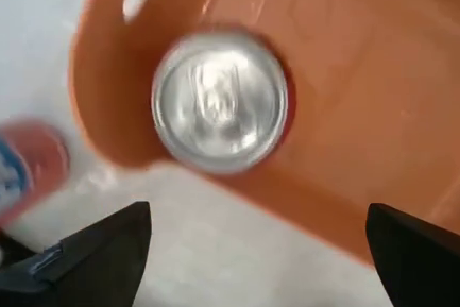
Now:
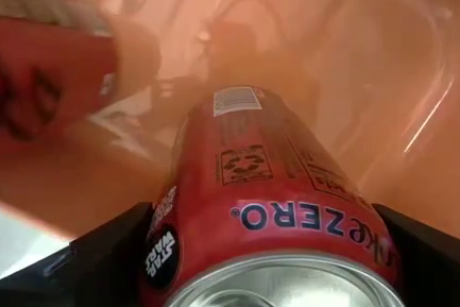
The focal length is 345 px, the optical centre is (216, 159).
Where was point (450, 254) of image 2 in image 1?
on the gripper
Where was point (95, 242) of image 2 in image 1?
on the gripper
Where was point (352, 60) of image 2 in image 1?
[445, 95]
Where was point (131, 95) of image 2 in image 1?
hidden
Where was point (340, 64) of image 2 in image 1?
[435, 98]
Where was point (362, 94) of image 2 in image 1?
[452, 120]
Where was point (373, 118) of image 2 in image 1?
out of view
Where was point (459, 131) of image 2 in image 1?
out of view
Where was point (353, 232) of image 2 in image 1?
on the gripper
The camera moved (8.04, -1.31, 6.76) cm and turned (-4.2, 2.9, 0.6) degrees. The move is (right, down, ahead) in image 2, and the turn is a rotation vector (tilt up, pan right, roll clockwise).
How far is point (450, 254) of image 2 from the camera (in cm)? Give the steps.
Same point in image 1: it moves with the camera, so can't triangulate
Depth ≈ 6.9 cm
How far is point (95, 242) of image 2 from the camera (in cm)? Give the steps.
Same point in image 1: it moves with the camera, so can't triangulate
Depth ≈ 7.6 cm
